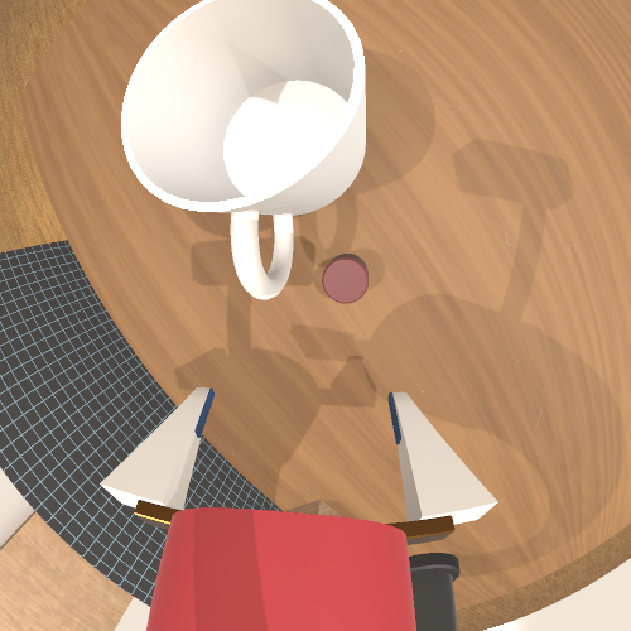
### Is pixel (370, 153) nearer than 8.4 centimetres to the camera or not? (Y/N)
N.

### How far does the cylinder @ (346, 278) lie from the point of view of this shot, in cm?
Approximately 15 centimetres.

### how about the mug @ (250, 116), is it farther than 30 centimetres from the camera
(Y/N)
N.

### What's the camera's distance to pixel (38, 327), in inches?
Approximately 15 inches.

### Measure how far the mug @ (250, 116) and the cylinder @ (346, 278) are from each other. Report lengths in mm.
Approximately 113 millimetres.

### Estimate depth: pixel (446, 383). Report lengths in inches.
Approximately 7 inches.

